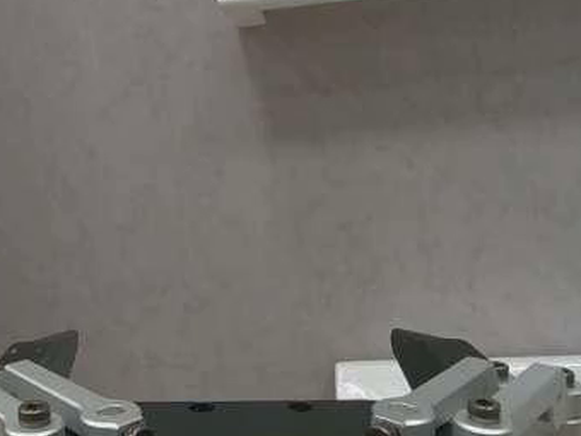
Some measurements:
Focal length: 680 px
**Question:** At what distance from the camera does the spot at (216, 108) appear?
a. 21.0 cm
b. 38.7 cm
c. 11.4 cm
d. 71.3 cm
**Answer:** d.

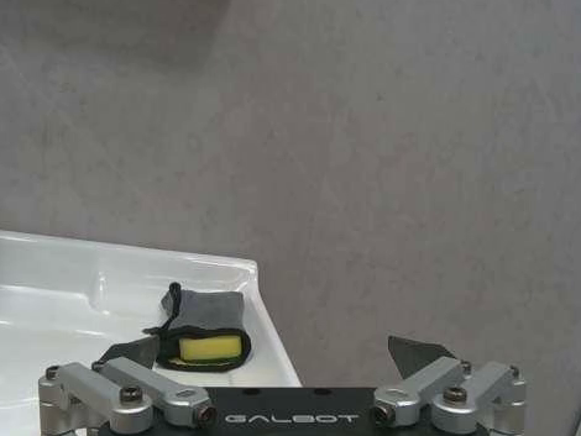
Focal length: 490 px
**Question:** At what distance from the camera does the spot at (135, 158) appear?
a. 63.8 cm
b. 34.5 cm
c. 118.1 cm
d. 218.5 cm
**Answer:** a.

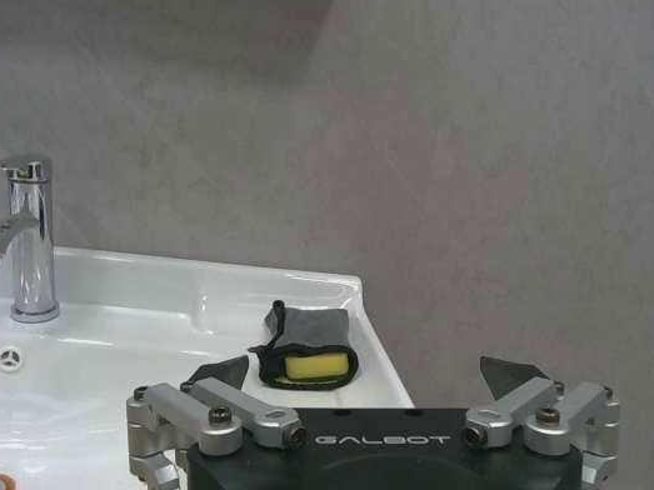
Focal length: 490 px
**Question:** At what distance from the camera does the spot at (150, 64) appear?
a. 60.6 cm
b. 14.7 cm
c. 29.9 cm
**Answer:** a.

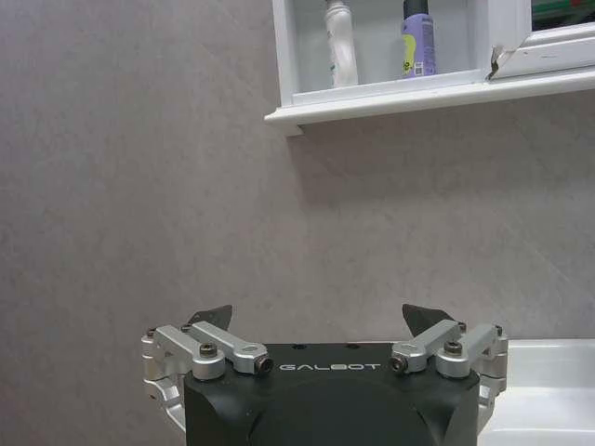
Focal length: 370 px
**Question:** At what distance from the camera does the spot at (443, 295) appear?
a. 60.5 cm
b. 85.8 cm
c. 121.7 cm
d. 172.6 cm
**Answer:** a.

